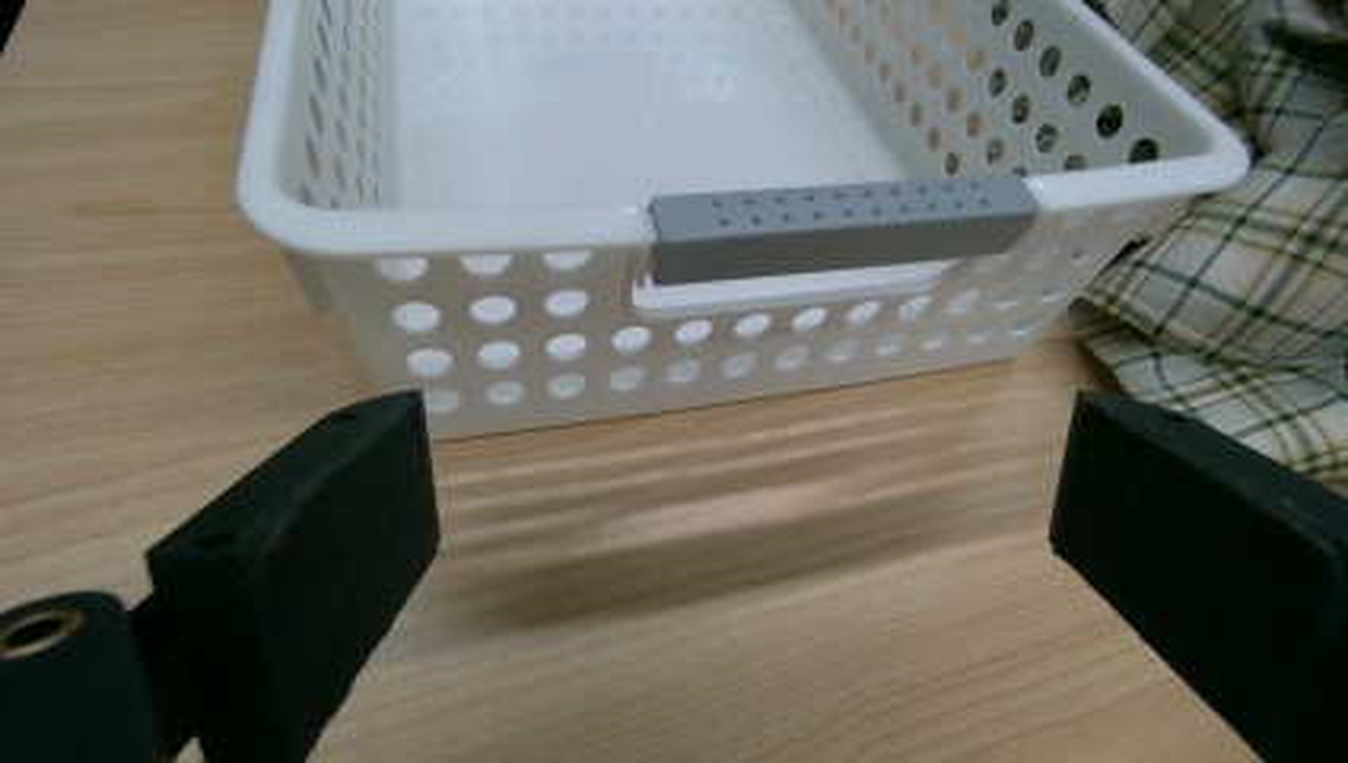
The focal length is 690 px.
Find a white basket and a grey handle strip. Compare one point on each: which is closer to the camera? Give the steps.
White basket: at (475, 128), depth ≈ 26.2 cm
Grey handle strip: at (790, 230), depth ≈ 12.2 cm
Compare the depths: 12.2 < 26.2
Closer to the camera: grey handle strip
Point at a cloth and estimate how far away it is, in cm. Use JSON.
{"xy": [1209, 316], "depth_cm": 19.8}
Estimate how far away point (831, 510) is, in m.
0.185
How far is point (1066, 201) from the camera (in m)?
0.139
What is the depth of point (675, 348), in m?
0.168
